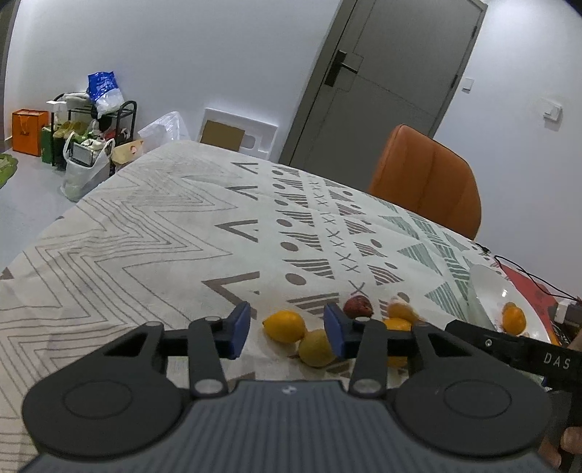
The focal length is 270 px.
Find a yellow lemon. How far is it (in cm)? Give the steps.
Pixel: (286, 326)
Endpoints: (268, 335), (303, 319)
Size in pixels = sqrt((303 - 268)^2 + (335 - 319)^2) = 38 px
True size: about 2.6 cm
Depth = focal length * true size / size in pixels = 270 * 2.6 / 38 = 18.5 cm
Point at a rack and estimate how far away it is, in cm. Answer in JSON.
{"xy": [91, 134], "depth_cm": 118.1}
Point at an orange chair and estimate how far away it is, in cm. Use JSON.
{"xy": [426, 181], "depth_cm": 75.0}
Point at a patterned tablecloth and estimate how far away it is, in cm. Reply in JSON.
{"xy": [153, 232], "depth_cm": 21.6}
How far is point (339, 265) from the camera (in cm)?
26.7
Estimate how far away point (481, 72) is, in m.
1.07
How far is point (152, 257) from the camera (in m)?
0.19
